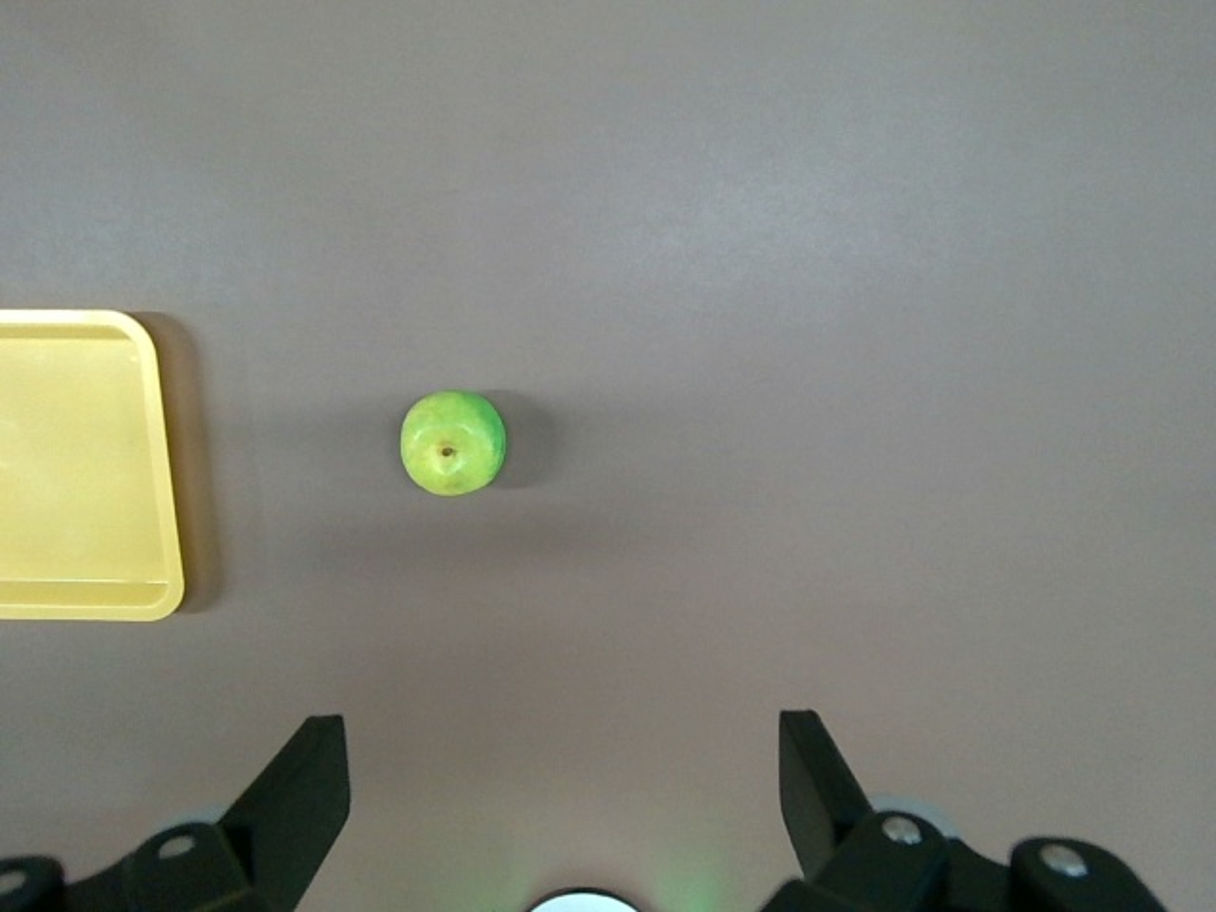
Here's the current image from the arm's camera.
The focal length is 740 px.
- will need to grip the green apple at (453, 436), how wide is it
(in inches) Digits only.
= 3.0
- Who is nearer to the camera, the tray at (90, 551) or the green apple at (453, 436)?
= green apple
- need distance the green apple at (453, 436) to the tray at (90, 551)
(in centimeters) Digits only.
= 37.4
